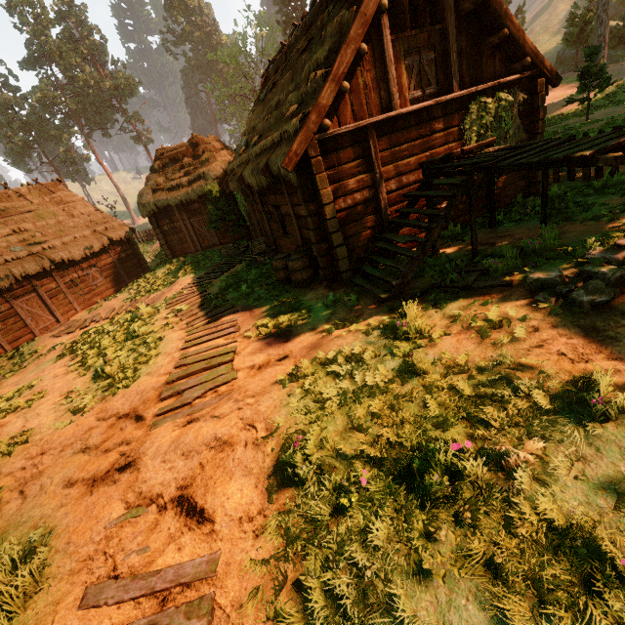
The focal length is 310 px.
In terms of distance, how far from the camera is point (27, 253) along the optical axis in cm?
1709

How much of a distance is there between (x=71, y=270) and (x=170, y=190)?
7710 mm

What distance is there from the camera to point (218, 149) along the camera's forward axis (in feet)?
64.5

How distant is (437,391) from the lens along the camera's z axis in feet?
13.4

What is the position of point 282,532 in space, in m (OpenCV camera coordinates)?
(-0.30, 2.19, 3.11)

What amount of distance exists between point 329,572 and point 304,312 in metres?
5.62

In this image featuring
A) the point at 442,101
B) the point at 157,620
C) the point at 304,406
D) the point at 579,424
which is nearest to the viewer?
the point at 157,620

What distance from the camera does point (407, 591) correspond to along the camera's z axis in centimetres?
245

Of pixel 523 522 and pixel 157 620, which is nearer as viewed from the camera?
pixel 523 522

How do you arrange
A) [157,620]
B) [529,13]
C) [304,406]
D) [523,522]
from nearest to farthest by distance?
[523,522], [157,620], [304,406], [529,13]

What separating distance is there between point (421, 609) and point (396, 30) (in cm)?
1407

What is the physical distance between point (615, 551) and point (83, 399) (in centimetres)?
883

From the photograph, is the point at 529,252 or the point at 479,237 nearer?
the point at 529,252

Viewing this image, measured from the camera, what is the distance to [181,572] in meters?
3.05

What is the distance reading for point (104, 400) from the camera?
6.76 meters

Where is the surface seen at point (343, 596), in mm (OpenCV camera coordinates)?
(250, 2301, 2535)

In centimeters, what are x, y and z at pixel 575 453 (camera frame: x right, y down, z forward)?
(249, 133, 296)

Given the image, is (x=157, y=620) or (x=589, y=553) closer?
(x=589, y=553)

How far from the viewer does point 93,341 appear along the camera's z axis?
11219mm

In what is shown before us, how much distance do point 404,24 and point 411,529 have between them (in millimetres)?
10623

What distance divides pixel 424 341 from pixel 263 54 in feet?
205

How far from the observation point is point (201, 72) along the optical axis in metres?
64.4

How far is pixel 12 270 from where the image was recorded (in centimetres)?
1594
